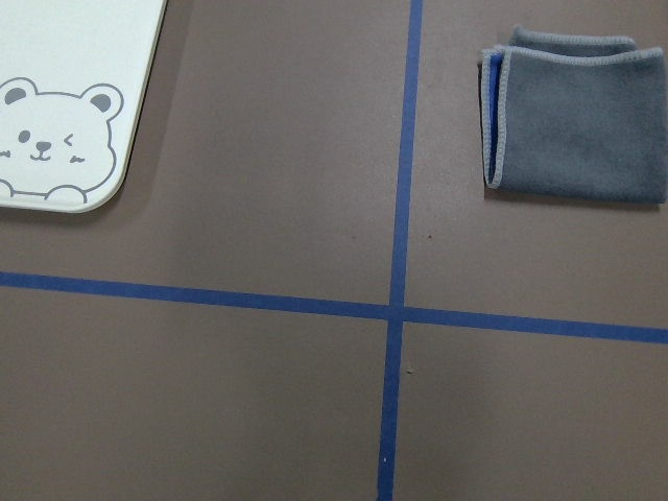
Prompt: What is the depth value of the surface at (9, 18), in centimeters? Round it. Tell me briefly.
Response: 40cm, roughly.

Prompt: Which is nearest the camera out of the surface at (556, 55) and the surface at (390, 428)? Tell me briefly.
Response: The surface at (390, 428) is closer to the camera.

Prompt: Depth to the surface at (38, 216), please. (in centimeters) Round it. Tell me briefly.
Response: Somewhere near 35cm.

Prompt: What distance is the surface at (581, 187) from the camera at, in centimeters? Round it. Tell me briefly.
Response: 34cm or so.

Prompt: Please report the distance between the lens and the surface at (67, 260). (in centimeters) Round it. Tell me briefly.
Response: 34cm, roughly.

